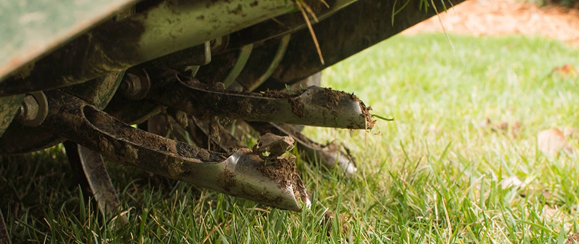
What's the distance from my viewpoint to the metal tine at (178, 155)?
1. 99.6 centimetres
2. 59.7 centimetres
2. 59.7 centimetres
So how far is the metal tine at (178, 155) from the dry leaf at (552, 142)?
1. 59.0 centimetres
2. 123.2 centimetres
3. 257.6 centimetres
1. 59.0 centimetres
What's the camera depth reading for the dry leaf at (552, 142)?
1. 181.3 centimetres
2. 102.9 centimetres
2. 102.9 centimetres
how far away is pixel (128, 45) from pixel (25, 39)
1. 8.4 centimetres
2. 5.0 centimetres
1. 8.4 centimetres
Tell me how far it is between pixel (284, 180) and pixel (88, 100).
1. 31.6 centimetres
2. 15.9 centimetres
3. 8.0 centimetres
2. 15.9 centimetres
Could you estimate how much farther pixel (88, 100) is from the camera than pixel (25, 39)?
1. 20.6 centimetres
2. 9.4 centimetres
1. 20.6 centimetres
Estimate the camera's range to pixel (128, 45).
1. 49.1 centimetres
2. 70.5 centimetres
1. 49.1 centimetres
